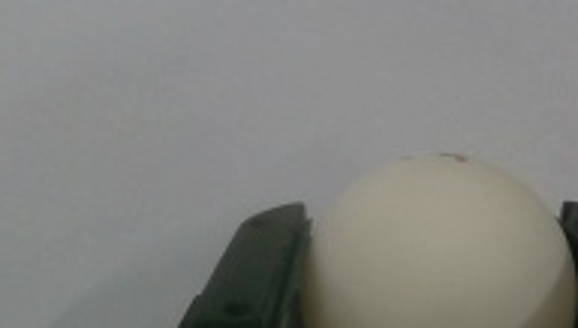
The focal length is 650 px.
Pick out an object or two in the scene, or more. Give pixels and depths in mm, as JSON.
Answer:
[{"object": "ball", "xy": [441, 290], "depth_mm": 66}]

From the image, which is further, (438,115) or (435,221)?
(438,115)

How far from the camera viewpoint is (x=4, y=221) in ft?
0.451

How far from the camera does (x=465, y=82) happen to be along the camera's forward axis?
6.74 inches

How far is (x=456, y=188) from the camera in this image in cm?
6.9

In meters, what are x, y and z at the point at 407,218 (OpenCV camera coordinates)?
(0.013, 0.006, 0.068)

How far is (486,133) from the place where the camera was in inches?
6.33

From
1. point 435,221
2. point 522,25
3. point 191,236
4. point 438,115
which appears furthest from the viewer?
point 522,25

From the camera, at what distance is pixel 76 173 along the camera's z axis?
0.479ft

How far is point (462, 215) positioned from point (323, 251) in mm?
20

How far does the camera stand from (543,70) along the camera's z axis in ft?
0.580

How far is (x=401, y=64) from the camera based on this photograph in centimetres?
17.3

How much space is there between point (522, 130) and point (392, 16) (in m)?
0.050

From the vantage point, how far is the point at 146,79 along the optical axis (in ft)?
0.537

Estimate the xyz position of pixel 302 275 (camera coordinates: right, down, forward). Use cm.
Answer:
(0.2, 1.5, 8.5)

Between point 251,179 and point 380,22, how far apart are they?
6.5cm

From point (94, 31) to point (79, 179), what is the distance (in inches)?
1.80
